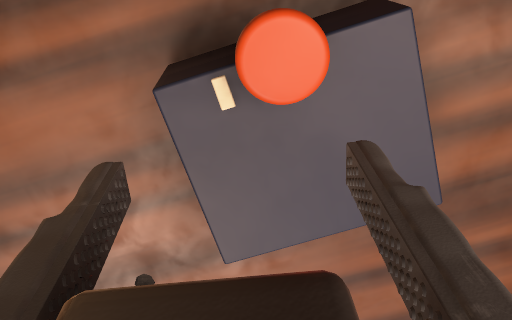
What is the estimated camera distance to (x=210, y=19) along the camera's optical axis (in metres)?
0.282

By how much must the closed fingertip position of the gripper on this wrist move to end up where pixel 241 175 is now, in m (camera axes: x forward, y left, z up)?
(0.092, 0.001, -0.005)

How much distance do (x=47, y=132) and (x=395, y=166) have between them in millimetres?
228

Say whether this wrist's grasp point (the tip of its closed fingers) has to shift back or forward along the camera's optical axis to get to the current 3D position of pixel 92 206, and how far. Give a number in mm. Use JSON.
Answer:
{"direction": "back", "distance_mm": 34}

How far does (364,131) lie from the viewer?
0.253 metres

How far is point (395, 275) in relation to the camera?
0.115m

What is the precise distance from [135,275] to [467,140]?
0.271 meters

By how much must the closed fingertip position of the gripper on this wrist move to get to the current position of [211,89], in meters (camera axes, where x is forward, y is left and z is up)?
(0.071, 0.016, 0.042)

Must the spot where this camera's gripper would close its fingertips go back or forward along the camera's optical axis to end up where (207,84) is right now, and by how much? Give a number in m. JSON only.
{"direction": "forward", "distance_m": 0.070}

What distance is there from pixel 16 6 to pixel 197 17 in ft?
0.358

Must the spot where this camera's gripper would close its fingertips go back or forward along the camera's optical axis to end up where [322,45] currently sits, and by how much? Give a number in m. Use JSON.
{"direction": "forward", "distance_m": 0.036}

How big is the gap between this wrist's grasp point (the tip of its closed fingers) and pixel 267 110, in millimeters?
84

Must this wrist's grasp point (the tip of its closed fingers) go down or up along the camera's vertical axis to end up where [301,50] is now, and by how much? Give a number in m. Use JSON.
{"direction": "up", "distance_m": 0.054}

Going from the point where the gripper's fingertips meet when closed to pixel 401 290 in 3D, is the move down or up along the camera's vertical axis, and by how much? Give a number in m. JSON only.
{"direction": "down", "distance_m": 0.028}

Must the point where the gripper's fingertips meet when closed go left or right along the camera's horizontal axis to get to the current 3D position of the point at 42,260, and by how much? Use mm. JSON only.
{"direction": "left", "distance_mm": 45}

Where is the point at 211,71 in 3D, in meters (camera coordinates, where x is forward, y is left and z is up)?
(0.236, 0.023, 0.046)

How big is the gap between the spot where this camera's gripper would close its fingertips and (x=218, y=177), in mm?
94

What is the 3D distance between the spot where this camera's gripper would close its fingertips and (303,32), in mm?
75

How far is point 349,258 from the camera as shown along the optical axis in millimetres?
362

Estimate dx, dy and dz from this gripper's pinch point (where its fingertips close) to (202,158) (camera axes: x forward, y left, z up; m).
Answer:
(0.087, 0.023, 0.005)
